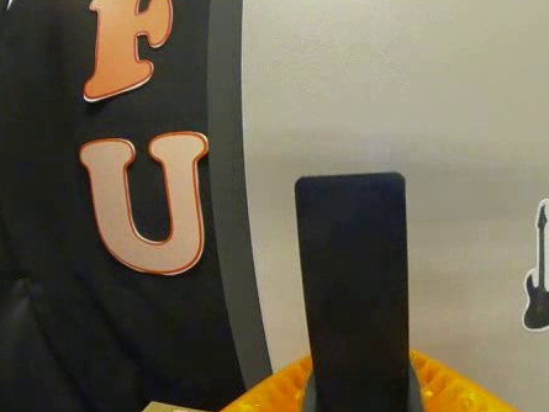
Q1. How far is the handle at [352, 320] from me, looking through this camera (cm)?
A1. 11.8 cm

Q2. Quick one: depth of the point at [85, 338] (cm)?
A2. 85.5 cm

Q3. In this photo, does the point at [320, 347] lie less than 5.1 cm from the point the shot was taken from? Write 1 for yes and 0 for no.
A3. 0

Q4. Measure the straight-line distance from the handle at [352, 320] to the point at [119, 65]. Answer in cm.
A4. 80.8 cm

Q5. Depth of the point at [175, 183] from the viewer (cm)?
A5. 73.7 cm

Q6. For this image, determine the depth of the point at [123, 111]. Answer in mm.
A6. 755 mm

